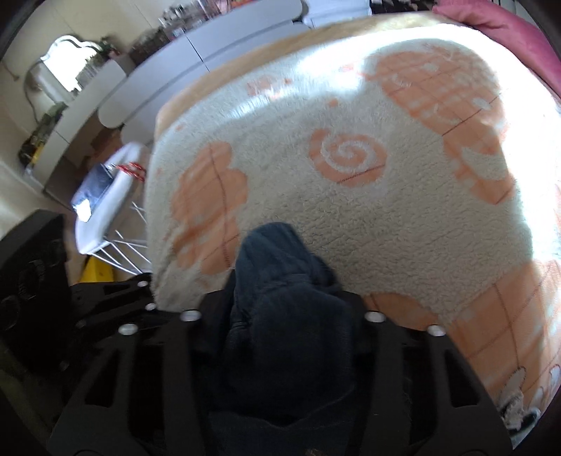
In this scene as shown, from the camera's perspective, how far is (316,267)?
105 mm

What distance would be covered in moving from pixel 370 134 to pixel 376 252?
107 mm

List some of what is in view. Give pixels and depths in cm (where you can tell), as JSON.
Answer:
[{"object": "blanket", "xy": [385, 228], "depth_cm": 13.1}, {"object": "gathered waistband", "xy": [276, 266], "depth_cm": 10.1}, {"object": "small white wire-legged table", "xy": [118, 196]}, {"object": "long grey dresser", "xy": [210, 52], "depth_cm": 75.2}]

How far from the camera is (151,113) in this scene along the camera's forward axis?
0.854m

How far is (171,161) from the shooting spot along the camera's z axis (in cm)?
25.5

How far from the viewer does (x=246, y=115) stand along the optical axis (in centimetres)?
23.7

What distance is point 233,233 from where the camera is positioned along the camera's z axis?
0.167 metres

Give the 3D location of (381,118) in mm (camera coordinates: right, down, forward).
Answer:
(95, -98, 171)

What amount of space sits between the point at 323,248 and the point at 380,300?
0.166 ft

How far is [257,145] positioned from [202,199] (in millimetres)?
76

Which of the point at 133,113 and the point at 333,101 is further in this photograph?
the point at 133,113

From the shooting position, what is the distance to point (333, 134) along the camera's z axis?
0.592 ft

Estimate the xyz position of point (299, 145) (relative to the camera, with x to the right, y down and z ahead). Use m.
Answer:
(0.016, -0.070, 0.186)

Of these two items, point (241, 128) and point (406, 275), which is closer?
point (406, 275)

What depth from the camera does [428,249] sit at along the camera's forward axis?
115 millimetres

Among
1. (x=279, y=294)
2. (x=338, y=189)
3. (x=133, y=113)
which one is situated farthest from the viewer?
(x=133, y=113)

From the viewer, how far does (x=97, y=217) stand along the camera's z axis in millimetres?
373

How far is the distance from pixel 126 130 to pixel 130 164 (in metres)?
0.741
